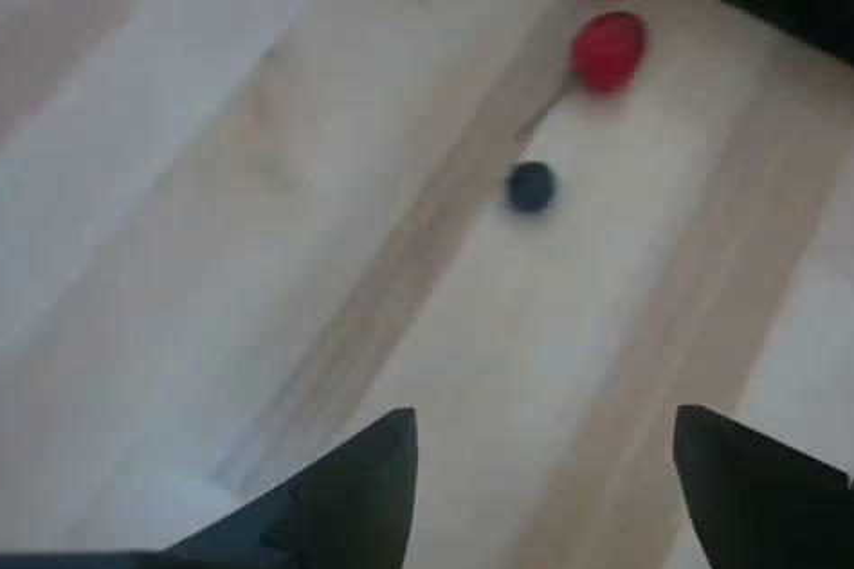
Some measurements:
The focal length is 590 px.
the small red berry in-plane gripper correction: 1.0 in to the right, then 2.8 in up.
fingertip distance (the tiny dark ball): 3.4 in.
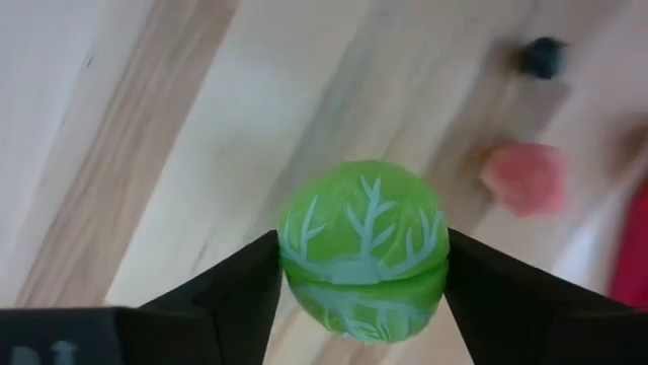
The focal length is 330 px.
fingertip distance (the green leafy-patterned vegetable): 0.9 in.
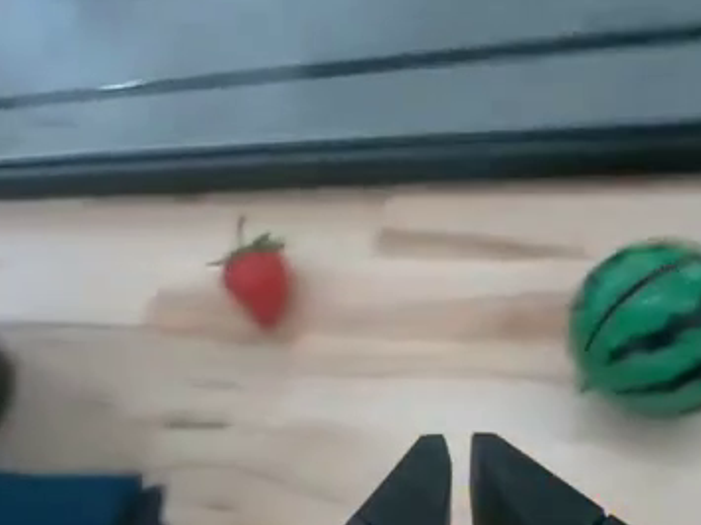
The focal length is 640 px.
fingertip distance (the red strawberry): 8.5 in.
